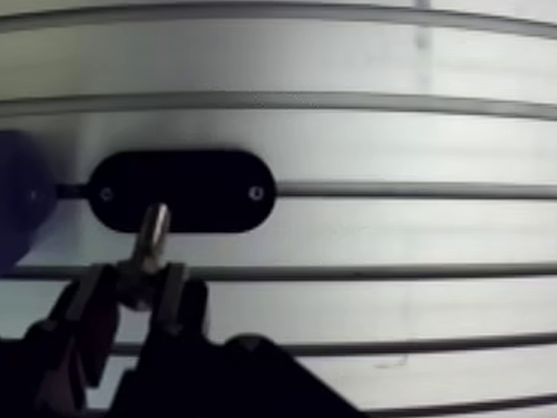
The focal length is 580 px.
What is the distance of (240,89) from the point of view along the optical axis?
1.021 ft

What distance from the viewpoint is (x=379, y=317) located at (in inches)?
13.61

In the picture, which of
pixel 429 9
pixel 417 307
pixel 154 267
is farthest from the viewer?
pixel 417 307

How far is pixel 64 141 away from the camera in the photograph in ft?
1.025

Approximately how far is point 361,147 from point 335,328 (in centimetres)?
11.0

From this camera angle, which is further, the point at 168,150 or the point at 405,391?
the point at 405,391

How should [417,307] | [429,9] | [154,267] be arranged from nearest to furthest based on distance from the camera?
[154,267]
[429,9]
[417,307]

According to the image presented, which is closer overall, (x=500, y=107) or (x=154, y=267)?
(x=154, y=267)

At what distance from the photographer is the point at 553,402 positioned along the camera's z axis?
37.1 centimetres

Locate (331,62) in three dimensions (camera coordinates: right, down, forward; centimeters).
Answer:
(2.9, -8.0, 31.1)

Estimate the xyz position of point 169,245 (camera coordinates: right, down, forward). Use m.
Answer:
(-0.062, 0.021, 0.329)

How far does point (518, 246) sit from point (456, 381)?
3.83 inches

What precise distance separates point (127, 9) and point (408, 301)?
0.238 m

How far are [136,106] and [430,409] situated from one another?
0.273 meters

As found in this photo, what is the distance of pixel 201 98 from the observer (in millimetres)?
317

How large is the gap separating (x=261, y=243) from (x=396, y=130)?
0.328ft

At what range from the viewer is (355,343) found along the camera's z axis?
0.356 metres

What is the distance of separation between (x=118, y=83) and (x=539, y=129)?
0.814ft

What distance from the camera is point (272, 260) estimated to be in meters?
0.334

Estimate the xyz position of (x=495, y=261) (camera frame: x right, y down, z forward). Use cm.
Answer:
(13.6, 3.2, 34.2)

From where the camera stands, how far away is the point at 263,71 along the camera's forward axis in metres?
0.310

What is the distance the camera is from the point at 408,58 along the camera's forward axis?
12.29 inches

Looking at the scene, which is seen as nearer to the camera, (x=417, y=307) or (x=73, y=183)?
(x=73, y=183)
